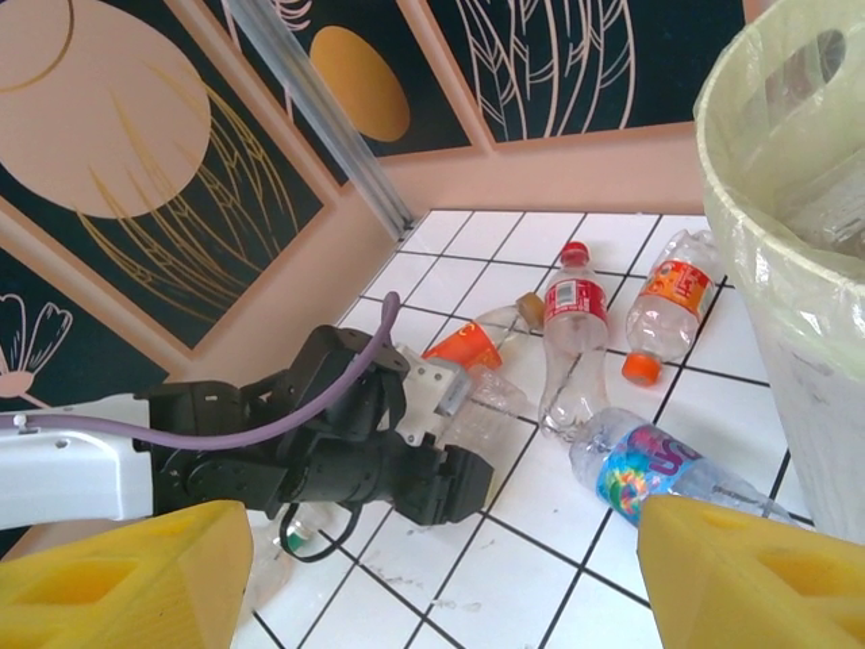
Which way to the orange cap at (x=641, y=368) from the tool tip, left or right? right
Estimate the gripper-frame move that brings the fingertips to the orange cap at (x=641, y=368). 7.1 inches right / 6.5 inches down / 13.2 inches forward
